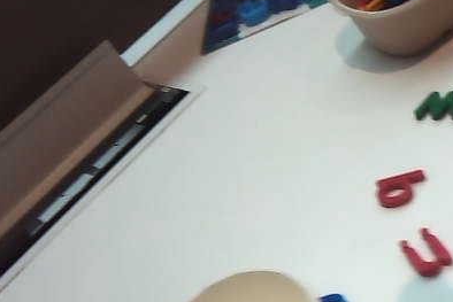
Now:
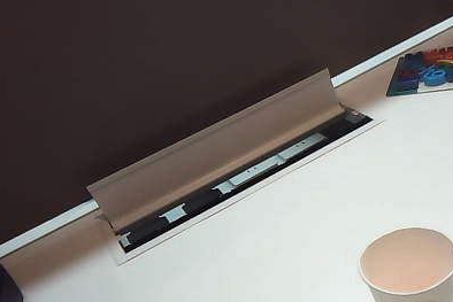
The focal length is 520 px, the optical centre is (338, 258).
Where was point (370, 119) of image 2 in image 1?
[186, 93]
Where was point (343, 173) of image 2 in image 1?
[161, 184]
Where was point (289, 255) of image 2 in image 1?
out of view
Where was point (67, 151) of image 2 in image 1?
out of view
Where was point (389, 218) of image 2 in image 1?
[234, 236]
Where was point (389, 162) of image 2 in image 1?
[219, 148]
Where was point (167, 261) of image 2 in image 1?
out of view
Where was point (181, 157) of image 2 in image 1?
out of view
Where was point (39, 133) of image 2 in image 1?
out of view
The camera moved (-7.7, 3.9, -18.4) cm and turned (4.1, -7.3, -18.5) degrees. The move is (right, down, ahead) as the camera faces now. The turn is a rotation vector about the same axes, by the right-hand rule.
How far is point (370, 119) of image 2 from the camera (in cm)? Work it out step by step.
Match in image 1: (186, 93)
Lens distortion: small
With the camera's turn undone = (186, 93) rotated by (-4.1, 7.3, 18.5) degrees = (308, 108)
Disparity in x = 308 - 370 = -62 px
Pixels from centre = 308 - 338 = -30 px
Depth = (focal length · move right - pixels from centre · move ahead) / disparity = (520 · (-7.7) - (-30) · (-18.4)) / (-62) = (-4004 - 552) / (-62) = -4556 / (-62) = 73.5 cm
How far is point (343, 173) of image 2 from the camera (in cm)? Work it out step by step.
Match in image 1: (161, 184)
Lens distortion: small
With the camera's turn undone = (161, 184) rotated by (-4.1, 7.3, 18.5) degrees = (258, 183)
Disparity in x = 258 - 343 = -85 px
Pixels from centre = 258 - 338 = -80 px
Depth = (focal length · move right - pixels from centre · move ahead) / disparity = (520 · (-7.7) - (-80) · (-18.4)) / (-85) = (-4004 - 1472) / (-85) = -5476 / (-85) = 64.4 cm
